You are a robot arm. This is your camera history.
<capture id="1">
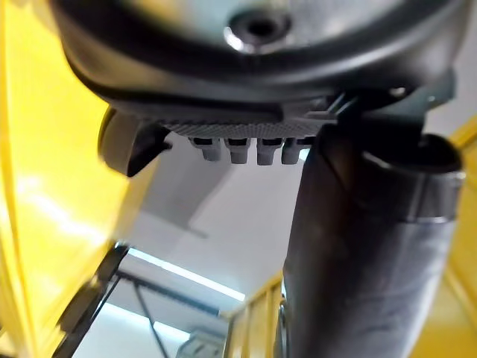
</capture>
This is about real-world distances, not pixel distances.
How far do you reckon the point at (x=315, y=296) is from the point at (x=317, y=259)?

1.2 centimeters

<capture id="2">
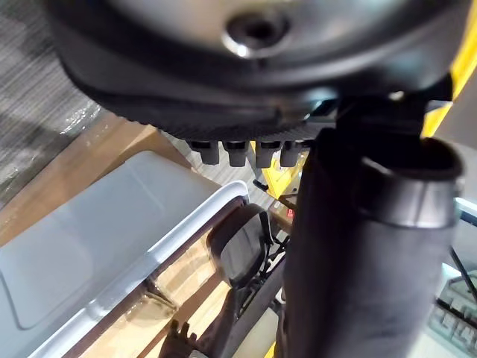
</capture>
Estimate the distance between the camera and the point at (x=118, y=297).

33.2 centimeters

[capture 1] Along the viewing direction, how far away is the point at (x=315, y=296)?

6.4 centimeters

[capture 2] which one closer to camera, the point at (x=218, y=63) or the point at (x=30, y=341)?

the point at (x=218, y=63)

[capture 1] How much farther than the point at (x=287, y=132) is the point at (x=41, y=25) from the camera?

5.3 centimeters

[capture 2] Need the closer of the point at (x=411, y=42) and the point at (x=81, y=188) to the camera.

the point at (x=411, y=42)

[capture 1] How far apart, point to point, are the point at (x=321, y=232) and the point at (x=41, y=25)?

19.7 centimeters

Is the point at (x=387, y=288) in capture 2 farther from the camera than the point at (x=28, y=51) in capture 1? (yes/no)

no

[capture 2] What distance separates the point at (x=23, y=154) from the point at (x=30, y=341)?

49.8 centimeters

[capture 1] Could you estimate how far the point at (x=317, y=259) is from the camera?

6.1 centimeters

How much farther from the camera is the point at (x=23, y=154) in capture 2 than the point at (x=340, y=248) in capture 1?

53.2 centimeters

